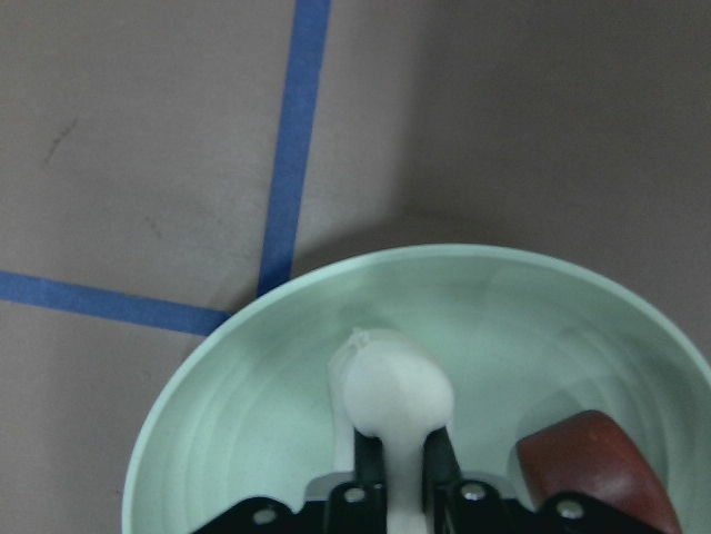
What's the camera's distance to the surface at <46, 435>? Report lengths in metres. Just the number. 0.181
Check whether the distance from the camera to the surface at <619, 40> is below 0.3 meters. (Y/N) Y
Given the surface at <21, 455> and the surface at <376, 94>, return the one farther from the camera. surface at <21, 455>
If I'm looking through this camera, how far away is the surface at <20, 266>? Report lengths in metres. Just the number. 0.166
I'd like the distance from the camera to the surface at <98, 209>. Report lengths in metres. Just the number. 0.162
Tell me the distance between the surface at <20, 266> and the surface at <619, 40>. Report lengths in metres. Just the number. 0.198
